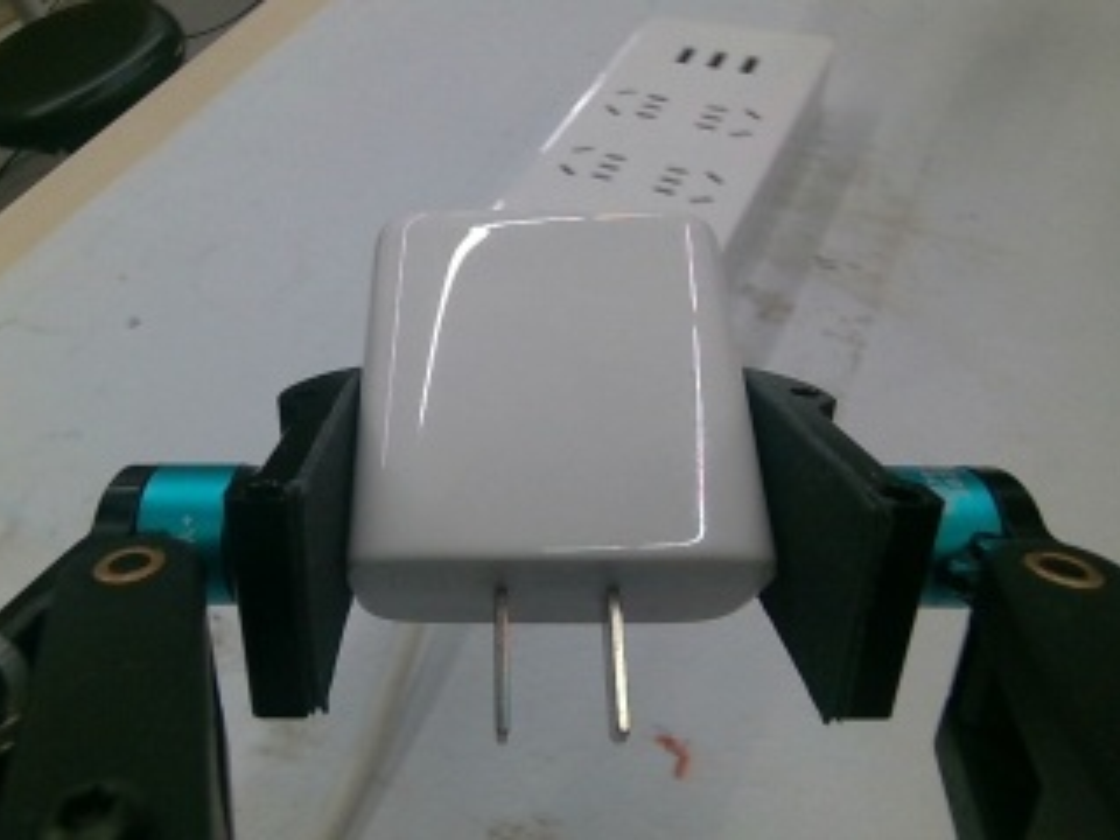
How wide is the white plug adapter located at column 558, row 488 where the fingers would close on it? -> 4.9 centimetres
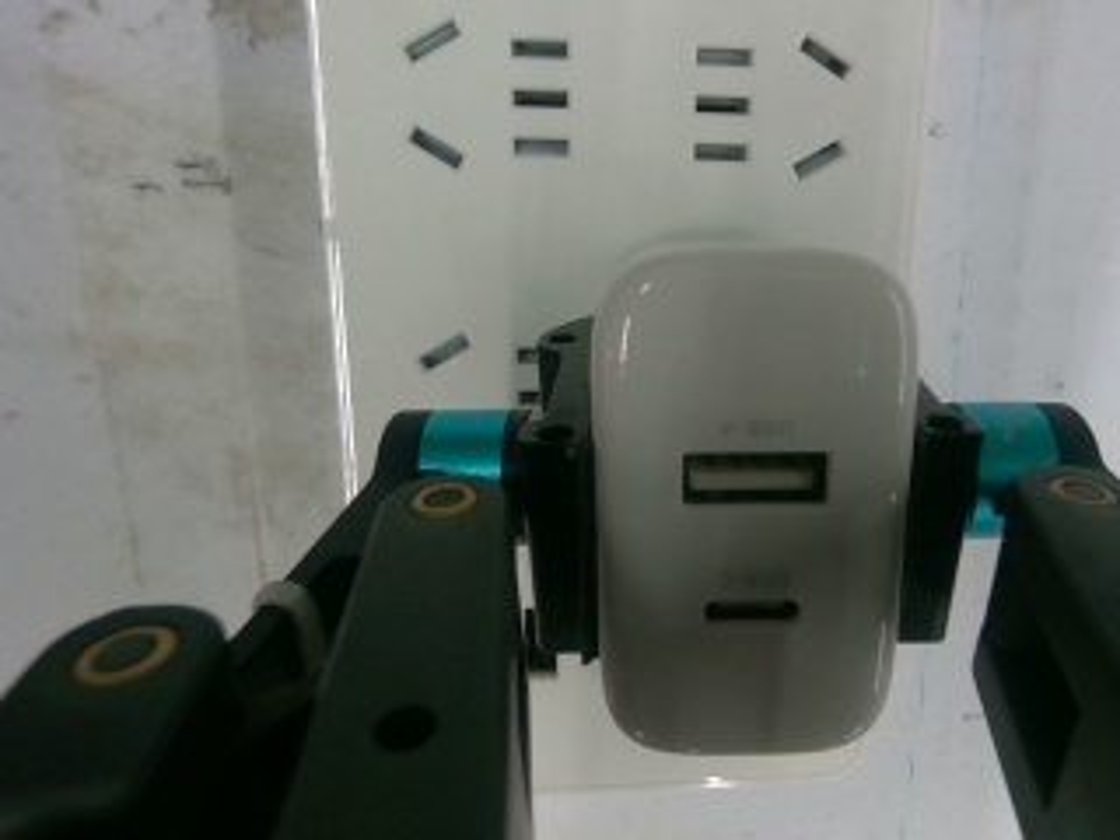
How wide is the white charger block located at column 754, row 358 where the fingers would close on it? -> 3.3 centimetres
